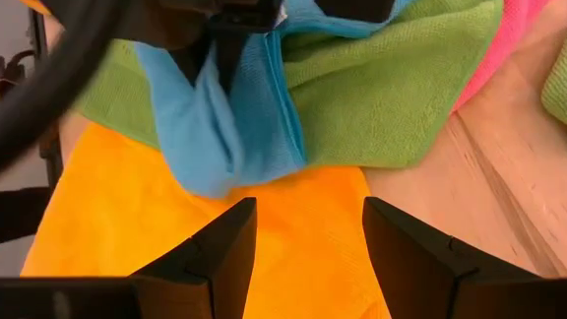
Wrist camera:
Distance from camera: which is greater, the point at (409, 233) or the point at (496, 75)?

point at (496, 75)

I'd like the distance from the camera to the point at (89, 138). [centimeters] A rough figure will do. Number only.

30

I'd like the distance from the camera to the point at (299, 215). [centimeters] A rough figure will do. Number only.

22

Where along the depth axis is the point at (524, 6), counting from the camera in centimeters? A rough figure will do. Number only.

19

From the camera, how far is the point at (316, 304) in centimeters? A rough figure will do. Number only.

19

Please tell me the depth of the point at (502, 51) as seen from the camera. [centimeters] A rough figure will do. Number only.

19

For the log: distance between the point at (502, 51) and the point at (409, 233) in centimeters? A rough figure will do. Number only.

18

